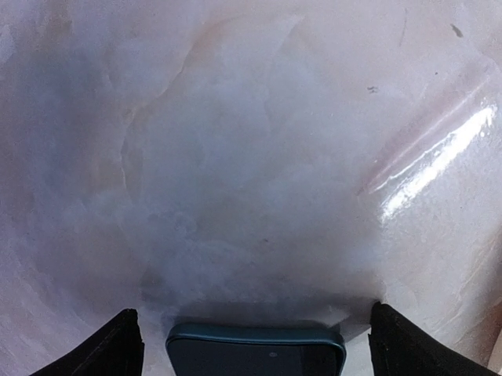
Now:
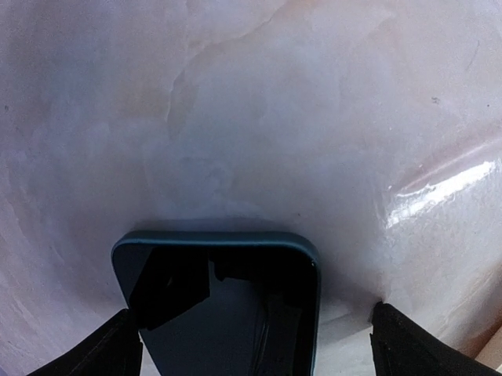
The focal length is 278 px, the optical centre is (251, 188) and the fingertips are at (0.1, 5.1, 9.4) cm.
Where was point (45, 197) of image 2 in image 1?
[53, 271]
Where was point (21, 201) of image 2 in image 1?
[35, 278]
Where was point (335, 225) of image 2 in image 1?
[305, 242]
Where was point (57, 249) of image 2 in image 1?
[76, 313]
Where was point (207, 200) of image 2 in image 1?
[181, 247]
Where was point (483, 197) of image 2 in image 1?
[459, 169]
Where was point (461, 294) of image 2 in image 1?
[466, 269]
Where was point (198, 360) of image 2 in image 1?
out of view
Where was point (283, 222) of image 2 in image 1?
[254, 252]
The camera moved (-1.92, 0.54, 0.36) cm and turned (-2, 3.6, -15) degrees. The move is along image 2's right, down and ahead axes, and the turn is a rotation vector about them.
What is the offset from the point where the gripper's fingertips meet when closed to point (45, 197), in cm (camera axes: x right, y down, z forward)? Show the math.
In image 1: (53, 271)
Lens distortion: too large to triangulate
Estimated depth ≈ 9.1 cm
Right of the camera ≈ -8.4 cm
Down from the camera ≈ 0.4 cm
Offset = (right, down, depth) - fingertips = (-8.4, 0.4, 9.1) - (0.1, 5.1, 9.4) = (-8.5, -4.7, -0.3) cm
Would closing now pinch that exact spot? no
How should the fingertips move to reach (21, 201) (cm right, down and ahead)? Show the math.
In image 1: (35, 278)
Lens distortion: too large to triangulate
Estimated depth ≈ 9.4 cm
Right of the camera ≈ -10.3 cm
Down from the camera ≈ 0.6 cm
Offset = (right, down, depth) - fingertips = (-10.3, 0.6, 9.4) - (0.1, 5.1, 9.4) = (-10.4, -4.5, 0.0) cm
Would closing now pinch that exact spot? no
